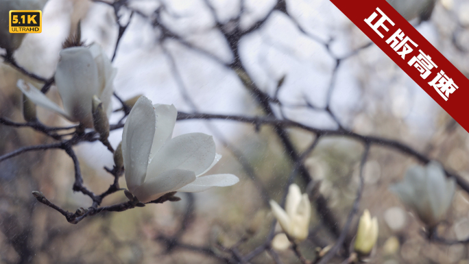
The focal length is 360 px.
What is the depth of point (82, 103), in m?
0.35
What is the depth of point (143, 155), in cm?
27.1
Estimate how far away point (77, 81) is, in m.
0.34
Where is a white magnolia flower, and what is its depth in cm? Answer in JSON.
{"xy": [166, 155], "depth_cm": 28.7}
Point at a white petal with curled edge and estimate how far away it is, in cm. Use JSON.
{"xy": [138, 142], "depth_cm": 27.0}
